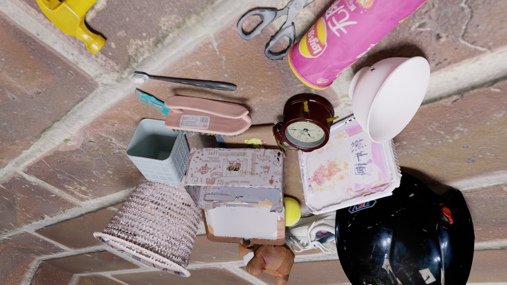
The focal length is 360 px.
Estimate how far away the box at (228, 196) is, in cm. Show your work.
Edges: (184, 186), (283, 186)
Real size parallel to the image plane ≈ 20.1 cm
Size in pixels = 283 − 184 = 99 px
Distance from the camera = focal length × real size ÷ size in pixels = 360 × 20.1 ÷ 99 = 73.1 cm
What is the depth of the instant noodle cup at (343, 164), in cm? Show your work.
Edges: (300, 174), (395, 148)
Real size parallel to the image plane ≈ 15.8 cm
Size in pixels = √((395 − 300)² + (174 − 148)²) = 98 px
Distance from the camera = focal length × real size ÷ size in pixels = 360 × 15.8 ÷ 98 = 58.0 cm
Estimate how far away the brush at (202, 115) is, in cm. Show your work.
Edges: (168, 111), (251, 120)
Real size parallel to the image plane ≈ 14.1 cm
Size in pixels = √((251 − 168)² + (120 − 111)²) = 83 px
Distance from the camera = focal length × real size ÷ size in pixels = 360 × 14.1 ÷ 83 = 61.2 cm
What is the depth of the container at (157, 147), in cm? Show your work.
Edges: (157, 119), (157, 182)
Real size parallel to the image plane ≈ 12.6 cm
Size in pixels = 182 − 119 = 63 px
Distance from the camera = focal length × real size ÷ size in pixels = 360 × 12.6 ÷ 63 = 72.0 cm
